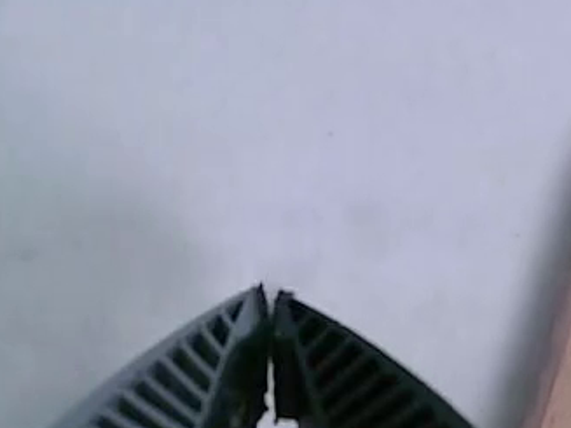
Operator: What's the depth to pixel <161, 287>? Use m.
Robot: About 0.164 m.
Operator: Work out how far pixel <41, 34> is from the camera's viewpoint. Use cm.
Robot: About 16.3 cm.
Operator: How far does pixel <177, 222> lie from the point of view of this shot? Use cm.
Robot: About 16.4 cm.
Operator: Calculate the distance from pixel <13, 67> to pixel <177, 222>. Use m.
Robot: About 0.046 m.
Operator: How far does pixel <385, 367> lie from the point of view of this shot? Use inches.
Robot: About 4.2 in.
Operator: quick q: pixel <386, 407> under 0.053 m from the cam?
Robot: No.
